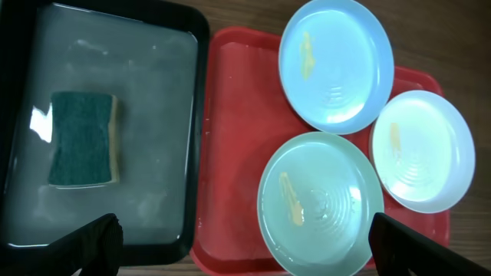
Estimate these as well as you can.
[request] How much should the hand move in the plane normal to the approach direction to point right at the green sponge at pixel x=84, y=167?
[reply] 153 millimetres to the left, then 56 millimetres down
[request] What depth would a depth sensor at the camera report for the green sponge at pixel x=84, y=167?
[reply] about 235 millimetres
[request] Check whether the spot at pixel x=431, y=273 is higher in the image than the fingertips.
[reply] no
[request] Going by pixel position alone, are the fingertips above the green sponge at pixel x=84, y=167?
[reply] no
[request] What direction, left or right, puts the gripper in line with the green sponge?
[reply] left
